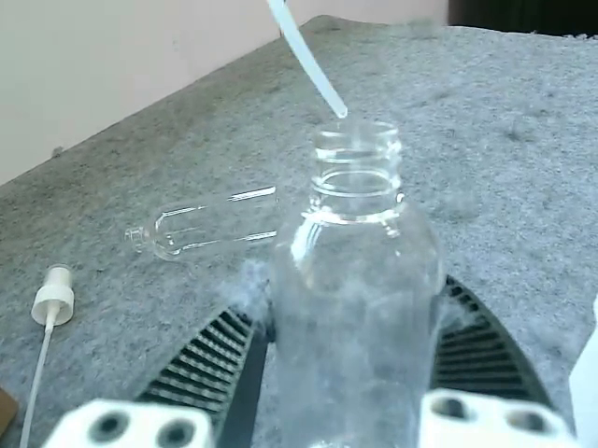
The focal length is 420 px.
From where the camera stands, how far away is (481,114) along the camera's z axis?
0.397 metres

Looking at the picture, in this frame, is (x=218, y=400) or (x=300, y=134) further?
(x=300, y=134)

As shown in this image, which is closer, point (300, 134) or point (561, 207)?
point (561, 207)

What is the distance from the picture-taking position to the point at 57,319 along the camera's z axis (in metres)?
0.270

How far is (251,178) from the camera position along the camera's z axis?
369 millimetres

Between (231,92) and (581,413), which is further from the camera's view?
(231,92)

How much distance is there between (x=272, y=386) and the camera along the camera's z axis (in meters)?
0.212

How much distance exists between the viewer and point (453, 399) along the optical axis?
0.246 feet

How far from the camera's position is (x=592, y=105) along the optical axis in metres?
0.383

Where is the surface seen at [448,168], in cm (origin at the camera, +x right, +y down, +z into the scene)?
(12.1, -4.4, 34.1)

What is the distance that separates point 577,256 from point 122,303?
28.8 cm

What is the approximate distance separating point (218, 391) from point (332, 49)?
1.856ft

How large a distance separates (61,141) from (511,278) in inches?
17.78

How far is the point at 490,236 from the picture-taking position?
0.279 metres

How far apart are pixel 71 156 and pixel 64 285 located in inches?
8.62

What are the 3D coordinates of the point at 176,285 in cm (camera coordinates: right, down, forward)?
(-8.2, 4.2, 28.4)

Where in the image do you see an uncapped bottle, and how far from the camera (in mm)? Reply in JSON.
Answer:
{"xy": [201, 228], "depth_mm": 327}

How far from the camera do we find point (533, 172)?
323 millimetres
